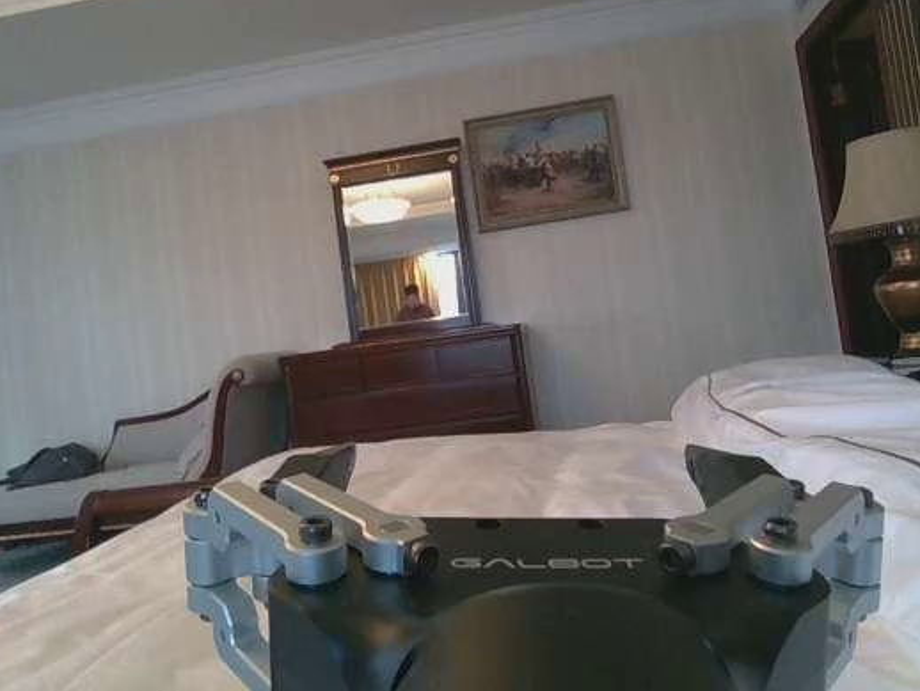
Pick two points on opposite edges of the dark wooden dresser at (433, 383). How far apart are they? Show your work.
Actual span ≈ 108.6 cm
Edge pixels: (287, 394), (526, 377)
Span in the image = √((526 - 287)² + (394 - 377)²) = 240 px
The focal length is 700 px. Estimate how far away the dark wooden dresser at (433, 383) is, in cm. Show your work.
Distance = focal length · actual span / span in the image = 700 · 108.6 / 240 = 316.8 cm
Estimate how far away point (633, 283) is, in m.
3.457
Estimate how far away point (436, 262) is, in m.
3.542
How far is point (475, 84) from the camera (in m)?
3.569
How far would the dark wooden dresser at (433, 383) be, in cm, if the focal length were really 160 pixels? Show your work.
Distance = focal length · actual span / span in the image = 160 · 108.6 / 240 = 72.4 cm
